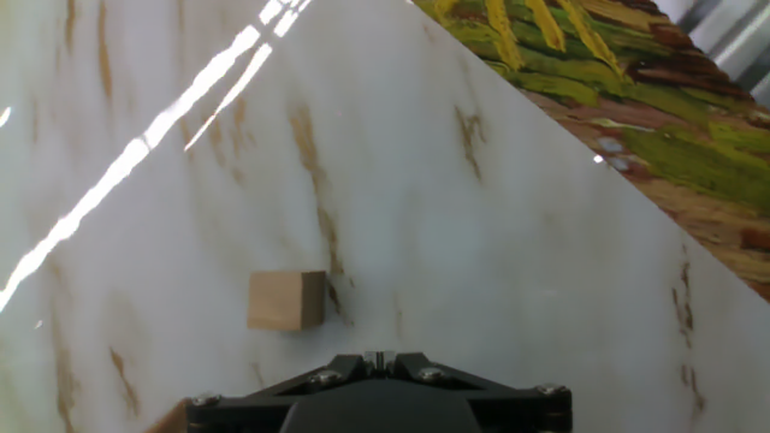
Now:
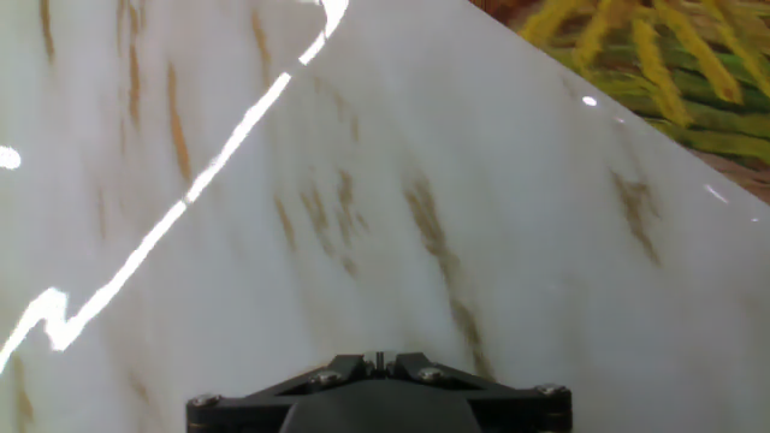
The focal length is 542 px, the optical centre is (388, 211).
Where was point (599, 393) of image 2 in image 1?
[429, 290]
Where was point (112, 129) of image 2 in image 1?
[50, 52]
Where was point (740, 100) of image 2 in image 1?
[564, 48]
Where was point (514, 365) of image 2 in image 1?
[364, 264]
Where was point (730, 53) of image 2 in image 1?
[560, 7]
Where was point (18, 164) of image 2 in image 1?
out of view
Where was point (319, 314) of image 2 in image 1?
[210, 218]
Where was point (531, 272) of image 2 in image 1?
[384, 187]
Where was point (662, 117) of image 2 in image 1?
[500, 60]
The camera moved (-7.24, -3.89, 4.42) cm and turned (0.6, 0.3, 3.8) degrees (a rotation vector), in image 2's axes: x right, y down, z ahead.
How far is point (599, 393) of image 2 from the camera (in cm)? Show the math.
Same point in image 1: (429, 290)
Lens distortion: small
Without the rotation = (429, 290) rotated by (-0.6, -0.3, -3.8) degrees = (432, 293)
Disparity in x = 432 - 599 = -167 px
Pixels from centre = 432 - 388 = 44 px
Depth = (focal length * move right - pixels from centre * move ahead) / disparity = (542 * (-7.24) - 44 * 4.42) / (-167) = (-3924.08 - 194.48) / (-167) = -4118.56 / (-167) = 24.7 cm
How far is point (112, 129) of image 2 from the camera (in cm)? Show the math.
Same point in image 1: (50, 52)
Lens distortion: small
Without the rotation = (50, 52) rotated by (-0.6, -0.3, -3.8) degrees = (37, 80)
Disparity in x = 37 - 112 = -75 px
Pixels from centre = 37 - 388 = -351 px
Depth = (focal length * move right - pixels from centre * move ahead) / disparity = (542 * (-7.24) - (-351) * 4.42) / (-75) = (-3924.08 - (-1551.42)) / (-75) = -2372.66 / (-75) = 31.6 cm
